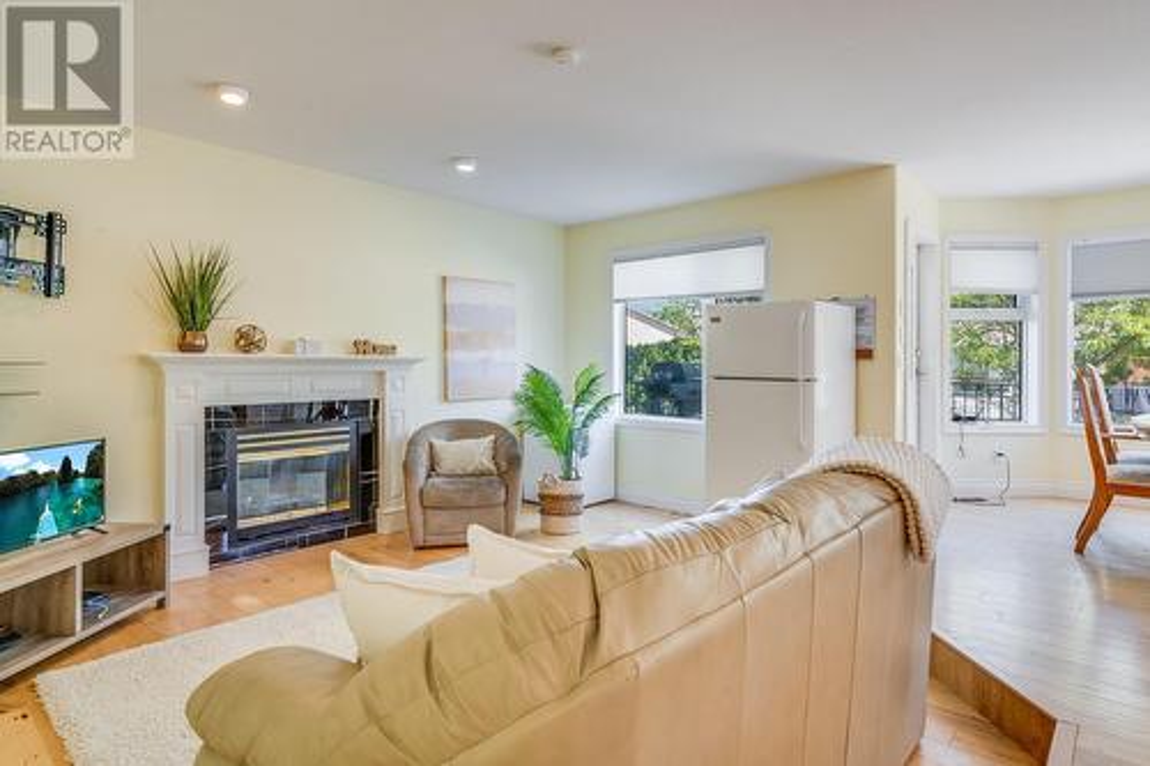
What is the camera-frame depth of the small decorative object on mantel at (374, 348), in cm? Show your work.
Opposite edges: (351, 346), (397, 346)
Real span across the view: about 32.3 cm
Span in the image = 397 - 351 = 46 px
Focal length: about 660 px
Distance = focal length * real span / span in the image = 660 * 32.3 / 46 = 463.4 cm
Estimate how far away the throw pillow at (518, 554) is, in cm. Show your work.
Opposite edges: (467, 529), (569, 557)
Real span across the view: about 22.7 cm
Span in the image = sqrt((569 - 467)^2 + (557 - 529)^2) = 106 px
Distance = focal length * real span / span in the image = 660 * 22.7 / 106 = 141.3 cm
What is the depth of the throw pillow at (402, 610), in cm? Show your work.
Opposite edges: (334, 584), (495, 584)
Real span across the view: about 28.9 cm
Span in the image = 495 - 334 = 161 px
Distance = focal length * real span / span in the image = 660 * 28.9 / 161 = 118.5 cm
